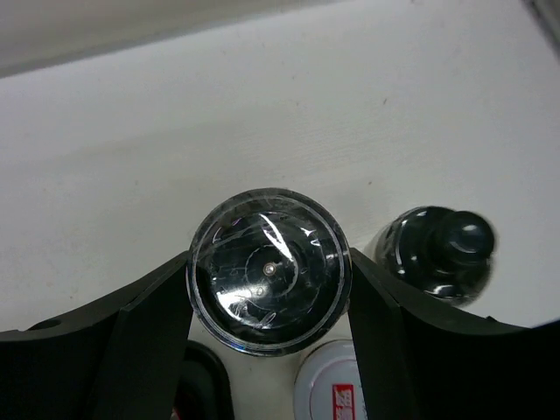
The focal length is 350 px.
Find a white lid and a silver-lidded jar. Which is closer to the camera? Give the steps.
White lid: at (327, 389), depth ≈ 17.8 cm
Silver-lidded jar: at (269, 267), depth ≈ 12.5 cm
Comparison: 12.5 < 17.8
Closer: silver-lidded jar
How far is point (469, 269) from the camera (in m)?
0.168
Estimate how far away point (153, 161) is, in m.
0.329
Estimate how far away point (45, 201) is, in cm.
32.0
